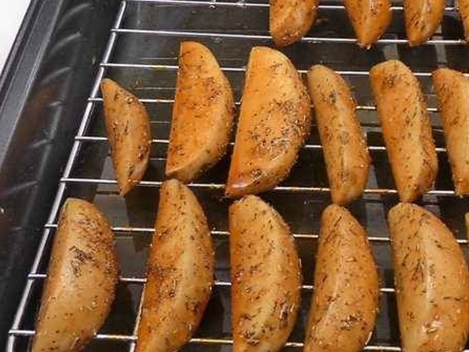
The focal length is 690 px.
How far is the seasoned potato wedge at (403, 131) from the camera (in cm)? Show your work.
Edge pixels: (390, 59), (422, 195)
True span ≈ 7.2 cm
Span in the image = √((422 − 390)² + (195 − 59)²) = 140 px
Depth = focal length × true span / span in the image = 690 × 7.2 / 140 = 35.5 cm
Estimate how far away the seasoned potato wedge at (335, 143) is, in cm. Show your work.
Edge pixels: (323, 65), (351, 202)
True span ≈ 7.1 cm
Span in the image = √((351 − 323)² + (202 − 65)²) = 140 px
Depth = focal length × true span / span in the image = 690 × 7.1 / 140 = 35.0 cm
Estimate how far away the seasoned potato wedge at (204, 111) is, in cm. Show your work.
Edge pixels: (204, 44), (187, 183)
True span ≈ 7.3 cm
Span in the image = √((204 − 187)² + (183 − 44)²) = 140 px
Depth = focal length × true span / span in the image = 690 × 7.3 / 140 = 36.0 cm
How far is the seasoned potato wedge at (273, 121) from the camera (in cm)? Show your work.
Edge pixels: (279, 50), (254, 194)
True span ≈ 7.5 cm
Span in the image = √((279 − 254)² + (194 − 50)²) = 146 px
Depth = focal length × true span / span in the image = 690 × 7.5 / 146 = 35.4 cm
